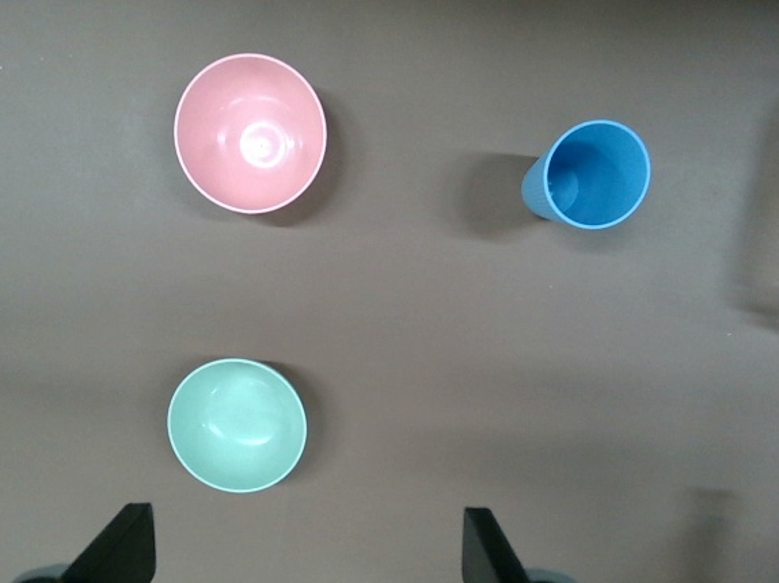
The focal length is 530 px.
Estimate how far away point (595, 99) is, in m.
0.501
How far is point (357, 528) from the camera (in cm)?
57.6
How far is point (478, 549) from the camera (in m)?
0.128
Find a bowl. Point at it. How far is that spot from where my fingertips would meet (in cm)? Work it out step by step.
Where the fingertips would meet: at (313, 518), depth ≈ 16.4 cm
Bowl: at (250, 132), depth ≈ 50.9 cm
Ahead = object depth − fingertip depth = 50.9 − 16.4 = 34.5 cm
Right of the fingertips ≈ -8.4 cm
Down from the fingertips ≈ -25.0 cm
Distance = √(ahead² + right² + down²) = √(34.5² + (-8.4)² + (-25.0)²) = 43.4 cm
